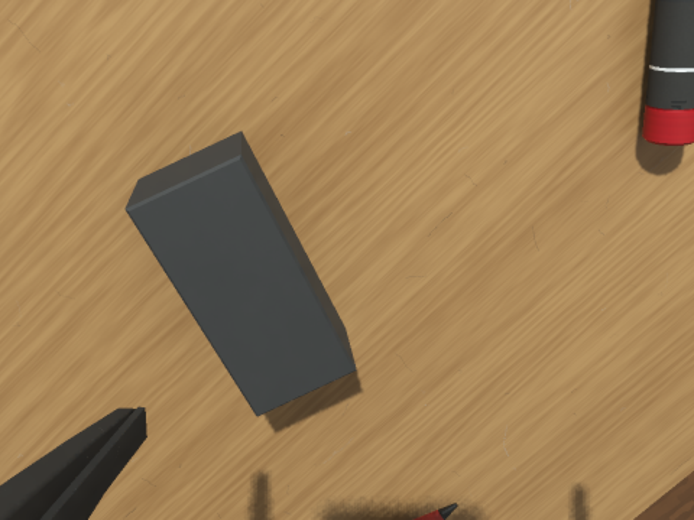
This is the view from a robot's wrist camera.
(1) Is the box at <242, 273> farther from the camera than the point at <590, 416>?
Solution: No
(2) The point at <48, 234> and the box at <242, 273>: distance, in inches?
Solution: 2.5 in
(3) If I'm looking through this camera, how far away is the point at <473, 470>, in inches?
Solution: 10.9 in
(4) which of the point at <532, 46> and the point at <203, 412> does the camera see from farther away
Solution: The point at <203, 412>
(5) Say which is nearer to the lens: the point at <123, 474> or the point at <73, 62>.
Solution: The point at <73, 62>
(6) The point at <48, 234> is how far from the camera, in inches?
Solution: 8.7 in
